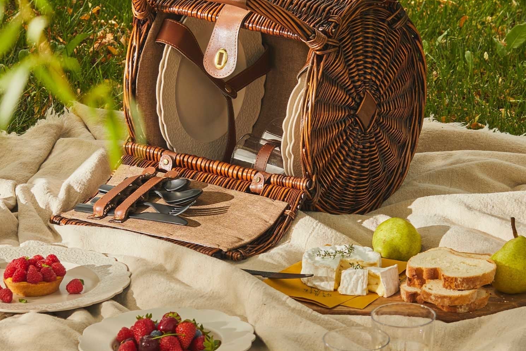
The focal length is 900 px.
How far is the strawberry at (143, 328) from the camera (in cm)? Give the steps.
Edges: (134, 338), (154, 321)
Real span across the view ≈ 5.5 cm
Apparent span = √((154 − 134)² + (338 − 321)²) = 26 px
Depth = focal length × real span ÷ apparent span = 900 × 5.5 ÷ 26 = 190.4 cm
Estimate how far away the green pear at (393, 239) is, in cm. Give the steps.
Edges: (372, 239), (421, 239)
Real span across the view ≈ 13.2 cm
Apparent span = 421 − 372 = 49 px
Depth = focal length × real span ÷ apparent span = 900 × 13.2 ÷ 49 = 242.4 cm
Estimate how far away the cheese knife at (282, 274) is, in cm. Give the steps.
Edges: (244, 271), (312, 276)
Real span across the view ≈ 16.9 cm
Apparent span = √((312 − 244)² + (276 − 271)²) = 68 px
Depth = focal length × real span ÷ apparent span = 900 × 16.9 ÷ 68 = 223.7 cm
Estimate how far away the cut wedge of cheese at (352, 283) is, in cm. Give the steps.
Edges: (337, 288), (367, 288)
Real span across the view ≈ 7.3 cm
Apparent span = 367 − 337 = 30 px
Depth = focal length × real span ÷ apparent span = 900 × 7.3 ÷ 30 = 219.0 cm
